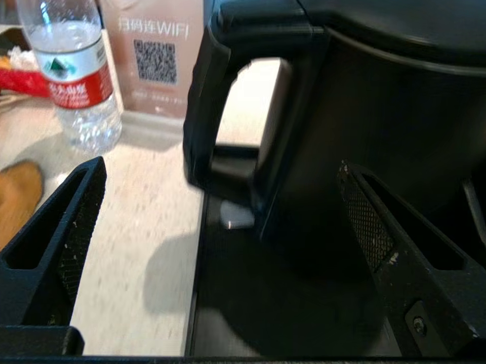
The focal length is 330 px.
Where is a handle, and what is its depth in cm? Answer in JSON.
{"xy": [257, 28], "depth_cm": 15.2}
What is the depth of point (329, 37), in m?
0.148
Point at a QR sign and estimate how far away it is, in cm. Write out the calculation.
Pixel: (153, 52)
Edge pixels: (153, 81), (157, 42)
Size in pixels = √((157 - 153)² + (81 - 42)²) = 39 px
True size ≈ 4.1 cm
Depth = focal length × true size / size in pixels = 330 × 4.1 / 39 = 34.7 cm
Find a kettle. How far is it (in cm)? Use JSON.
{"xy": [396, 94], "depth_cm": 14.5}
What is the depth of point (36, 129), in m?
0.394
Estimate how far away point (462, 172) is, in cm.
17.8
